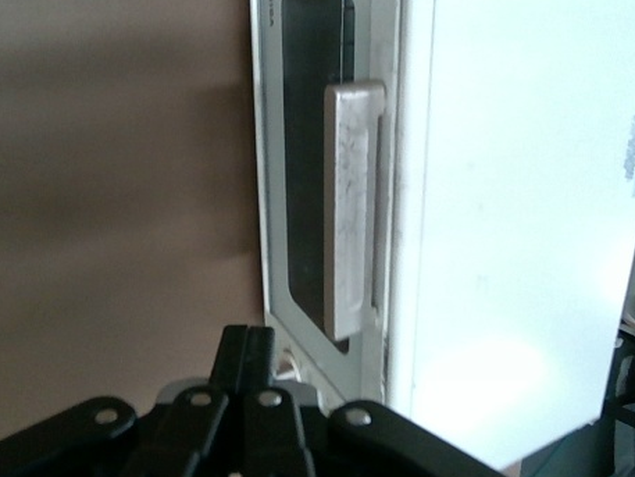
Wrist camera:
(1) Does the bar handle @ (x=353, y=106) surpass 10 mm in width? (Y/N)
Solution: Y
